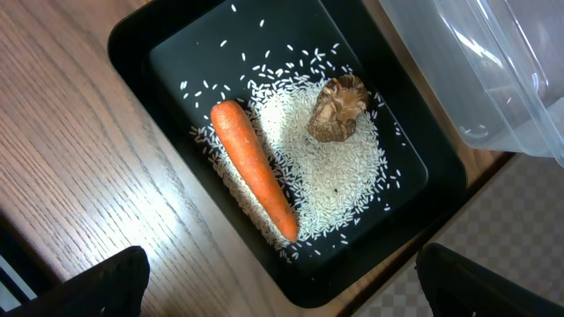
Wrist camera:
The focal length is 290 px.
Prompt: Tapping the black tray seen at (165, 51) on its left edge sends it which way, toward the centre or away from the centre of the image?
a. toward the centre
b. away from the centre
Response: a.

Prompt: If the black tray seen at (165, 51) were shoved to the right across the picture, would it head toward the edge or the middle?
a. the middle
b. the edge
Response: a.

